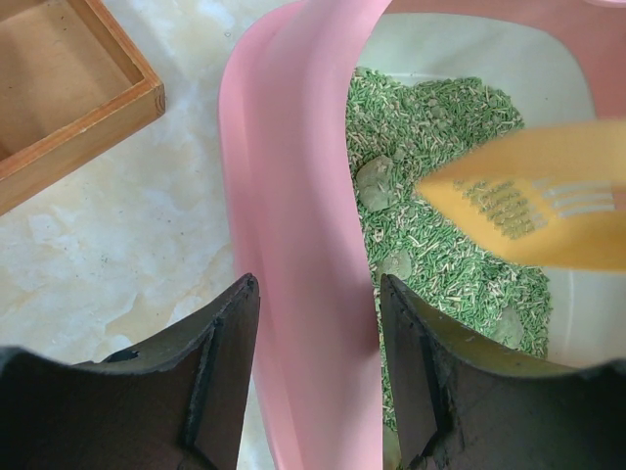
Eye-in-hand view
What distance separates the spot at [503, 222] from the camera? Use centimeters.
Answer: It's 17.6 centimeters away.
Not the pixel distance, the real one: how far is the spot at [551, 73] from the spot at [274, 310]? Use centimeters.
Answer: Just about 27.4 centimeters.
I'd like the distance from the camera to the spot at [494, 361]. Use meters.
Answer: 0.070 meters.
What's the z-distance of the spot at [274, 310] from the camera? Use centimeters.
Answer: I'd estimate 17.9 centimeters.
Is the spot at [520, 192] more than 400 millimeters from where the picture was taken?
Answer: No
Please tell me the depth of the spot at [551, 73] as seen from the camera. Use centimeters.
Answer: It's roughly 28.6 centimeters from the lens.
